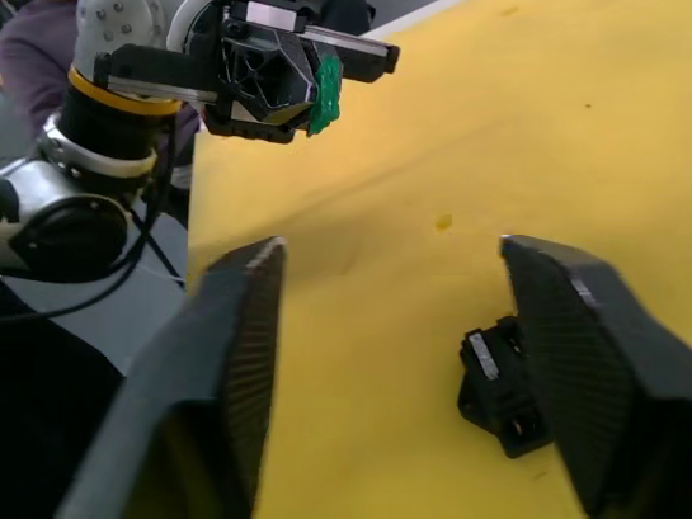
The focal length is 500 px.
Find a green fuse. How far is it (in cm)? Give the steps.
Position in the image: (329, 75)
Opposite edges: (322, 128), (333, 57)
Apparent span = √((333 − 322)² + (128 − 57)²) = 72 px
True span ≈ 1.9 cm
Depth = focal length × true span / apparent span = 500 × 1.9 / 72 = 13.2 cm
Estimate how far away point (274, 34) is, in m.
0.173
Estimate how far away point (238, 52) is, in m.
0.170
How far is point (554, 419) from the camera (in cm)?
7.7
